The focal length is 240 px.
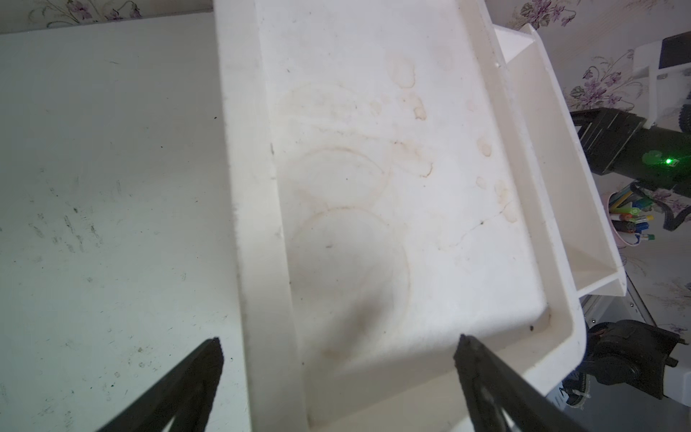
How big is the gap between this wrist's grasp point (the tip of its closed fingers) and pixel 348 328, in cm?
1.5

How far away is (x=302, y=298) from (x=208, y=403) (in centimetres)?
4.6

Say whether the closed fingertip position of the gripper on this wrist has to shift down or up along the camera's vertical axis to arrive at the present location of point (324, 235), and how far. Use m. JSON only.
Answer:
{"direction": "up", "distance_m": 0.040}

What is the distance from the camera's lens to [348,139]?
0.127 metres

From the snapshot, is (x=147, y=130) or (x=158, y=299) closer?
(x=158, y=299)

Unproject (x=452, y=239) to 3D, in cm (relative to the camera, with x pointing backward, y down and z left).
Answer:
(-13.8, 1.4, -6.3)

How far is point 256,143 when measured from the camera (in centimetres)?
8.4

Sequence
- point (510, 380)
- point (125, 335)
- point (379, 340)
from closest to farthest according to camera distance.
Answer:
point (510, 380), point (379, 340), point (125, 335)

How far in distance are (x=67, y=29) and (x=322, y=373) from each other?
0.507m

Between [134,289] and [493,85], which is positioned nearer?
[493,85]

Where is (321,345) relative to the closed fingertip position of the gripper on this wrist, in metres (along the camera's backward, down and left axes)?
(-0.009, 0.003, 0.009)

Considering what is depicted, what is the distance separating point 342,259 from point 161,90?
38.5cm

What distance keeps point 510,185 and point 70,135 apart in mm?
470

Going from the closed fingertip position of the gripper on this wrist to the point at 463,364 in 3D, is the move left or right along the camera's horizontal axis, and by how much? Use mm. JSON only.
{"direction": "right", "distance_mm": 46}

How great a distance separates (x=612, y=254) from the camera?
225 mm

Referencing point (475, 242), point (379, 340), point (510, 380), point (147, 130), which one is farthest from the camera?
point (147, 130)

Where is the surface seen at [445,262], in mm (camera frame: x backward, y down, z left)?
(-133, 26, -57)

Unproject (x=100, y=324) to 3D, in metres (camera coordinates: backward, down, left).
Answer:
(-0.266, 0.115, 0.266)

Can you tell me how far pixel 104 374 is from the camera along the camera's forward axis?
0.849 feet

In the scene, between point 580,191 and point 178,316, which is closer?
point 580,191

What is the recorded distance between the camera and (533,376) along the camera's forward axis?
0.398 feet

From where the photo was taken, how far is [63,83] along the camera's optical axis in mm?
304

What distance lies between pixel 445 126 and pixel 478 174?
0.036 meters

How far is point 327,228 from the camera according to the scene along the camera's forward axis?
115 mm

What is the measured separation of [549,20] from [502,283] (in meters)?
0.691

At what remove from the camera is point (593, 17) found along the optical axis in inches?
18.99

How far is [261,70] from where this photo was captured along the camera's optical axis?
0.091 meters
